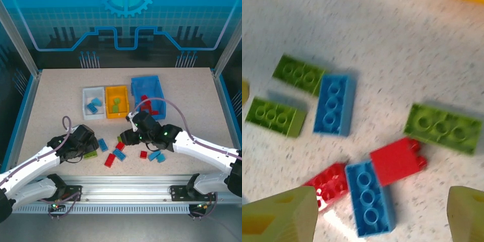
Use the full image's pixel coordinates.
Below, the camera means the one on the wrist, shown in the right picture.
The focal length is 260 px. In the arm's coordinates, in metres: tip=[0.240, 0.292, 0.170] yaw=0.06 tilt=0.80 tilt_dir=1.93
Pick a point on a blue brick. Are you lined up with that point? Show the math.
Blue brick: pixel (369, 197)
Where the gripper would land if lowered straight down: (429, 188)
Error right in the picture ≈ -0.054 m
Error up in the picture ≈ -0.008 m
Picture right, in the arm's axes = (cos(yaw), sin(yaw)) = (cos(0.06), sin(0.06)) = (0.998, 0.060)
Picture up, in the arm's axes = (-sin(yaw), cos(yaw)) = (-0.060, 0.998)
Move = error right · picture right + error up · picture up = -0.054 · (0.998, 0.060) + (-0.008) · (-0.060, 0.998) = (-0.053, -0.011) m
Target = tip + move = (0.240, 0.292) + (-0.053, -0.011) = (0.187, 0.281) m
Length of the move = √((-0.053)² + (-0.011)²) = 0.054 m
Lined up (within 0.02 m)? 0.054 ≥ 0.02, so no
